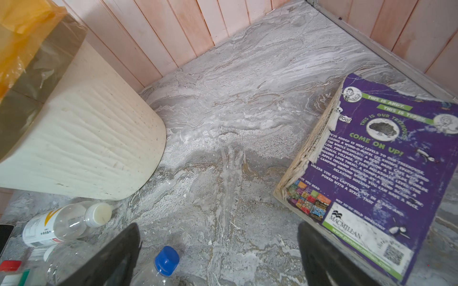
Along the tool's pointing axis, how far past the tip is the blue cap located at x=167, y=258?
It's 2.6 inches.
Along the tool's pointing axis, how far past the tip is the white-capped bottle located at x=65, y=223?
It's 5.7 inches.
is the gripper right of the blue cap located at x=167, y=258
yes
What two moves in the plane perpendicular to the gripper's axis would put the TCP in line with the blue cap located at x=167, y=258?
It's 2.6 inches to the left and 5.7 inches down.
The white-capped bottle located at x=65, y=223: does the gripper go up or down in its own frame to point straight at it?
The gripper should go down.
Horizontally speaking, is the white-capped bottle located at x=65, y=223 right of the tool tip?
no
